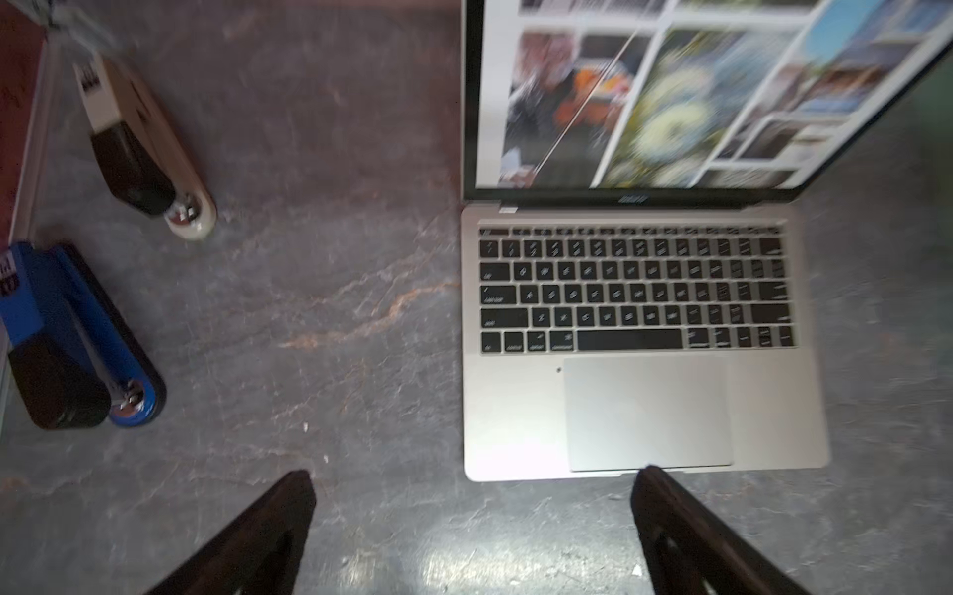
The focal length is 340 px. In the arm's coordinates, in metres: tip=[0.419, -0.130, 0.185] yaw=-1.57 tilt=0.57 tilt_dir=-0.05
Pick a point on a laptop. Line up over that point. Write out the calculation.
Laptop: pixel (656, 118)
Spot straight below the gripper: (468, 384)
Error right in the image: about 0.133 m
Error up in the image: about 0.179 m
Image right, in the arm's axes = (cos(yaw), sin(yaw)) = (cos(-1.57), sin(-1.57)) = (0.001, -1.000)
Image up, in the arm's axes = (-sin(yaw), cos(yaw)) = (1.000, 0.001)
Move = error right * image right + error up * image up = 0.133 * (0.001, -1.000) + 0.179 * (1.000, 0.001) = (0.179, -0.133) m
New position = tip + move = (0.419, -0.130) + (0.179, -0.133) = (0.598, -0.263) m
Length of the move = sqrt(0.179^2 + (-0.133)^2) = 0.223 m
Lined up to begin with (within 0.02 m)? 0.223 >= 0.02, so no
